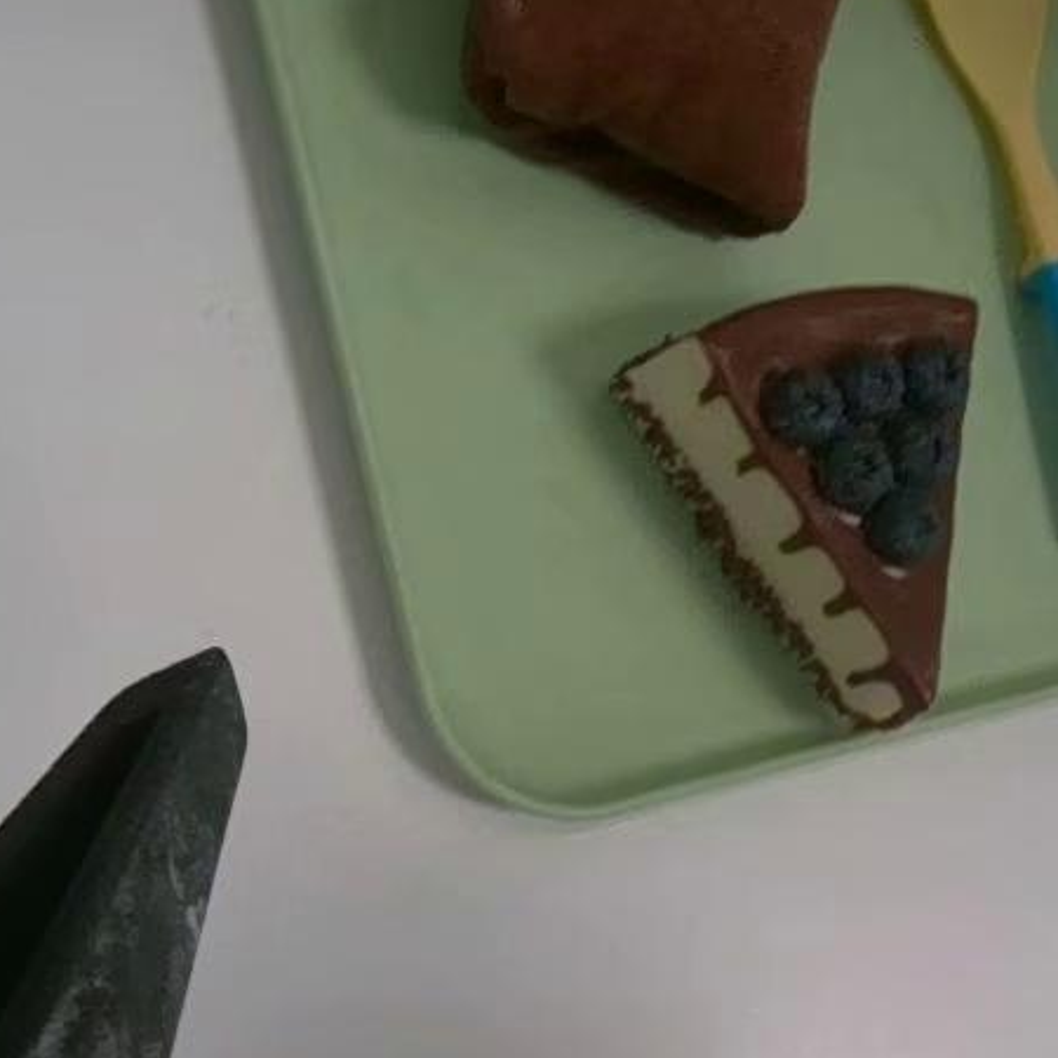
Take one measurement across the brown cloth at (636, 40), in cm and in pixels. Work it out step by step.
True size ~ 7.2 cm
Edge pixels: (471, 13), (817, 71)
Size in pixels = sqrt((817 - 471)**2 + (71 - 13)**2) = 351 px
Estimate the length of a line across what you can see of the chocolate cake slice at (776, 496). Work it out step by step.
True size ~ 6.2 cm
Edge pixels: (672, 485), (953, 515)
Size in pixels = sqrt((953 - 672)**2 + (515 - 485)**2) = 283 px
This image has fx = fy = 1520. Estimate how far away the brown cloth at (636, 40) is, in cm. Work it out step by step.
Depth = focal length * true size / size in pixels = 1520 * 7.2 / 351 = 31.2 cm
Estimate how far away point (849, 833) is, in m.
0.35
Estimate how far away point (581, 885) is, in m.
0.33
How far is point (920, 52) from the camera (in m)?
0.38
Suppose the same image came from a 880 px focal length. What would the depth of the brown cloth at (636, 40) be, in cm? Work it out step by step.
Depth = focal length * true size / size in pixels = 880 * 7.2 / 351 = 18.1 cm
